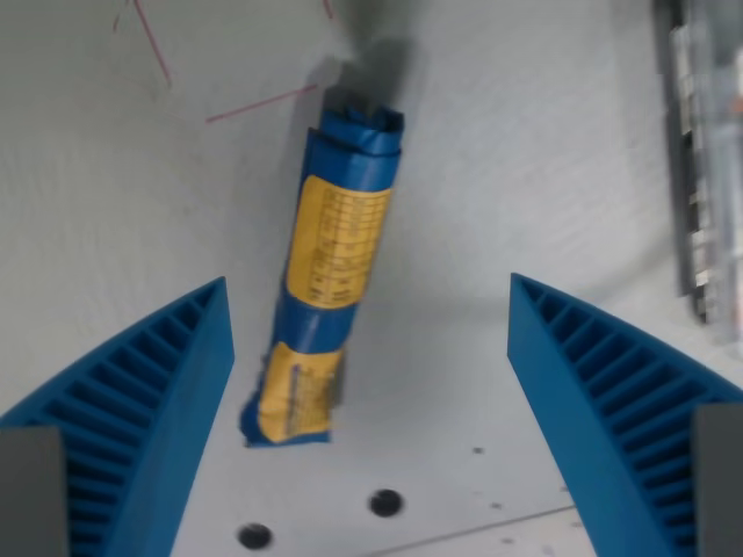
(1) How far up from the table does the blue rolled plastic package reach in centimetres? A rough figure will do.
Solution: I'd say 4 centimetres.
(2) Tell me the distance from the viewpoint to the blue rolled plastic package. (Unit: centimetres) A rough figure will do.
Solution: Roughly 24 centimetres from the viewpoint.
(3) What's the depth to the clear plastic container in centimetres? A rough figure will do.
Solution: I'd say 25 centimetres.
